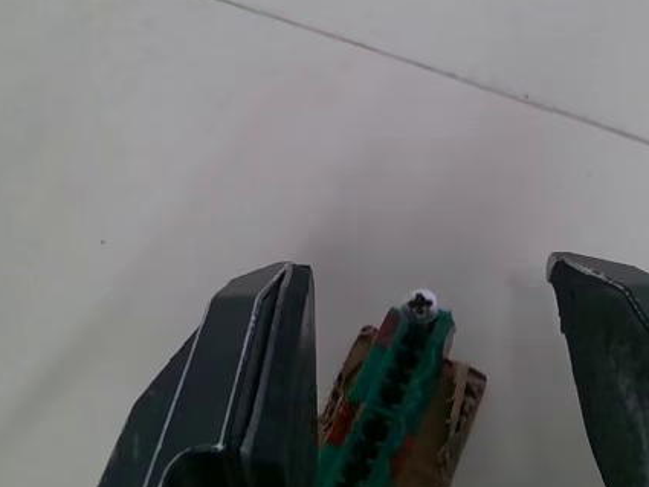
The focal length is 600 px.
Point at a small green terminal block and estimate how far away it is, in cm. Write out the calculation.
Position in the image: (379, 419)
Edge pixels: (334, 422), (404, 451)
Size in pixels = sqrt((404 - 334)^2 + (451 - 422)^2) = 76 px
True size ≈ 1.2 cm
Distance from the camera = focal length * true size / size in pixels = 600 * 1.2 / 76 = 9.5 cm
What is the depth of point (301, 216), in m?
0.132
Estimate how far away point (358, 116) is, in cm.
14.9
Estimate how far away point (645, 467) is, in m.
0.068
